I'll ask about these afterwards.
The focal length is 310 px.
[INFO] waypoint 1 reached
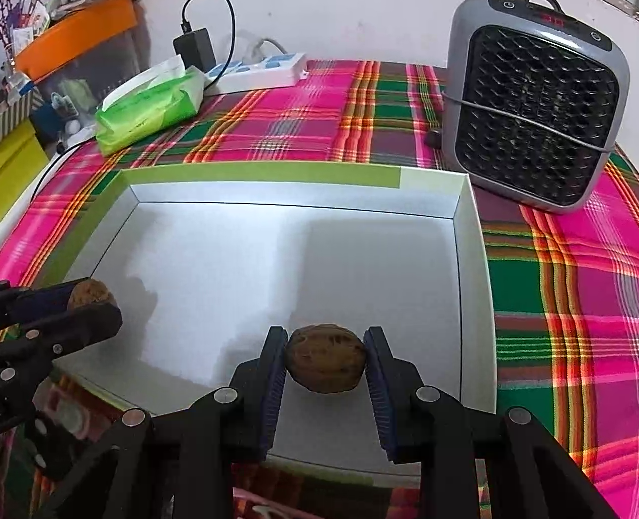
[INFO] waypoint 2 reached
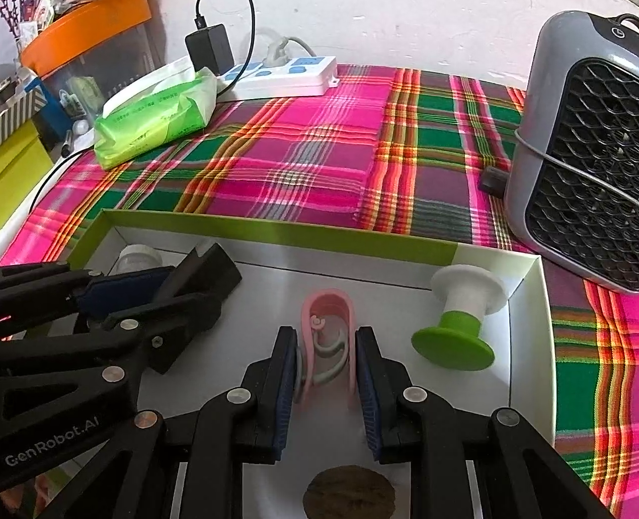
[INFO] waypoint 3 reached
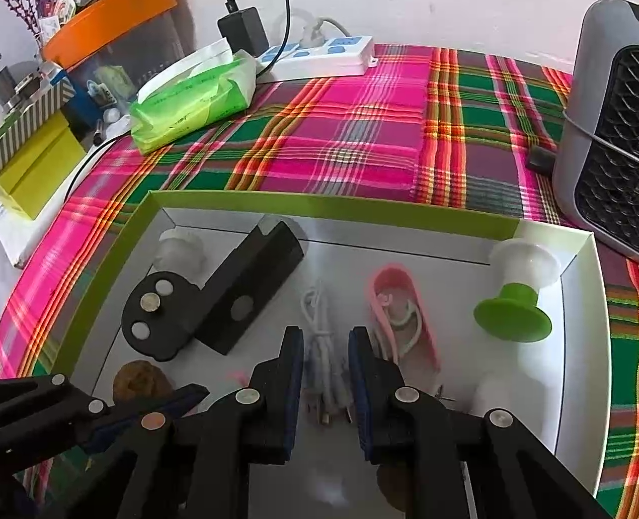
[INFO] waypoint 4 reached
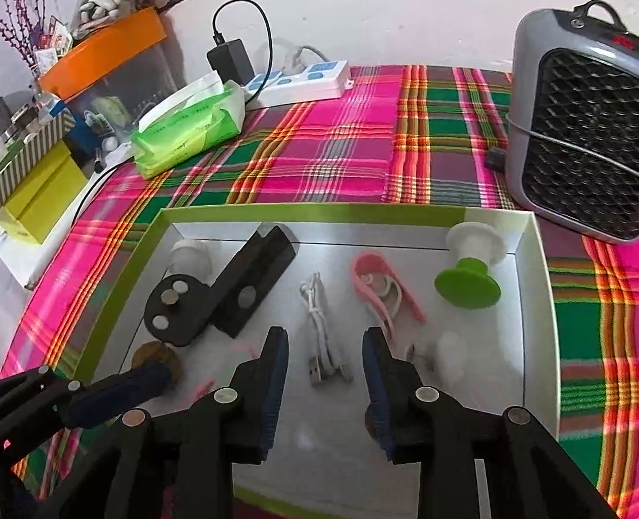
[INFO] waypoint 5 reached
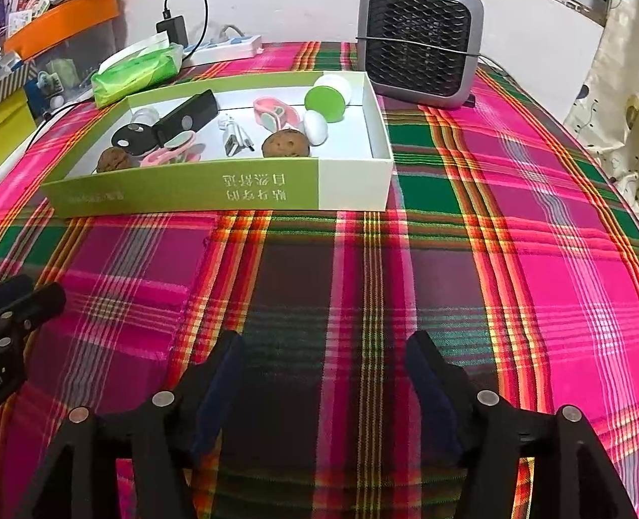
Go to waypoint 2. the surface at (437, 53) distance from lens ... 323 millimeters.
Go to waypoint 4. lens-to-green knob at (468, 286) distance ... 130 millimeters.
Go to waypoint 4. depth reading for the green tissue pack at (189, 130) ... 300 millimeters.
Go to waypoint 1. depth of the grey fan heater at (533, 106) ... 127 millimeters.
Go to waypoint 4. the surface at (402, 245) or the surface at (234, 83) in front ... The surface at (402, 245).
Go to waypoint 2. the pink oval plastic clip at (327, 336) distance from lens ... 120 millimeters.
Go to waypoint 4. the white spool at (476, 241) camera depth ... 135 millimeters.
